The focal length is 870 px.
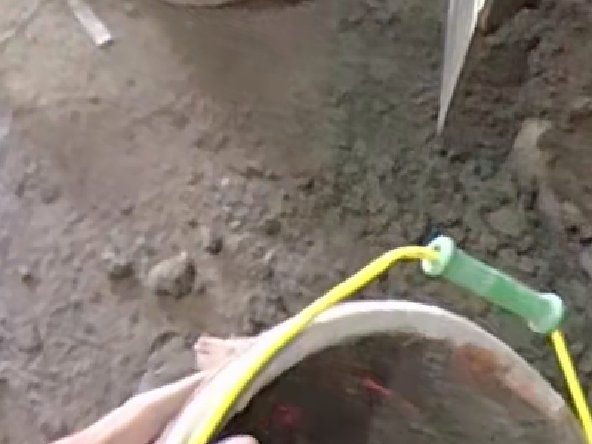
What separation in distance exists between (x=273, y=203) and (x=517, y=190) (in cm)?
18.8

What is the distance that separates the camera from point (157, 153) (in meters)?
0.704

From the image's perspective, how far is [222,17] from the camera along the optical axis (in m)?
0.773

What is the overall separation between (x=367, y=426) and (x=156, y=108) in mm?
341

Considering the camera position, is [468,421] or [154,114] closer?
[468,421]

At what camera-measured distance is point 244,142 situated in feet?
2.345

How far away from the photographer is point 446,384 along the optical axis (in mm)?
436

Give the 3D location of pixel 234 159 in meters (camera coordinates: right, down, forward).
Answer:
(-0.051, -0.051, 0.710)

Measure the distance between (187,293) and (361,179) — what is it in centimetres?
17.0

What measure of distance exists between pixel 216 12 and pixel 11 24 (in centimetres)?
18.4

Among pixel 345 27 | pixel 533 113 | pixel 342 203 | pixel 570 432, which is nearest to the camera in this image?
pixel 570 432

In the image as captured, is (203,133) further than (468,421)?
Yes

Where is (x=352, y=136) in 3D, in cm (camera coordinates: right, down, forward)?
(4.7, -7.0, 72.2)

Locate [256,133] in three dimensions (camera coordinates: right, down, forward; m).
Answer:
(-0.033, -0.073, 0.719)

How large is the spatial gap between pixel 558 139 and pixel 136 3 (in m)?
0.392

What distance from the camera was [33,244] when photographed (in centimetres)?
66.3

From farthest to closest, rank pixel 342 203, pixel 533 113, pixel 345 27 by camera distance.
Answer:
pixel 345 27
pixel 342 203
pixel 533 113

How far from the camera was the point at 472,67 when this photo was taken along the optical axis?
62.5 centimetres

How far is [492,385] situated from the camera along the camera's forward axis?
423mm

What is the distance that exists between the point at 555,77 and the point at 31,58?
43.5 centimetres

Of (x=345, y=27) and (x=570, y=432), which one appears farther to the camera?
(x=345, y=27)

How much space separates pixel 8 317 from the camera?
0.635m

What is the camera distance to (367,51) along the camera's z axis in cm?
76.0
